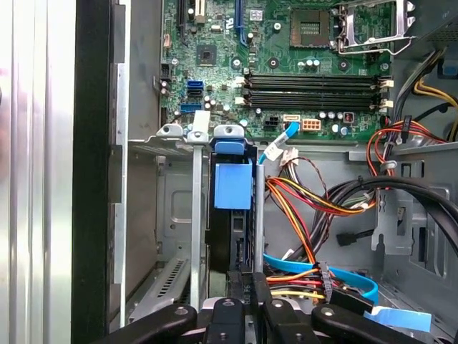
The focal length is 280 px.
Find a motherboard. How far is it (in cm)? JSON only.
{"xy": [258, 64], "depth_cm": 30.5}
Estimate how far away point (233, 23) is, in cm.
30.5
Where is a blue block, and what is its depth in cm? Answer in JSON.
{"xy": [232, 177], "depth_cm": 16.5}
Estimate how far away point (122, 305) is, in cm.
15.6
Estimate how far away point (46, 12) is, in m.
0.323
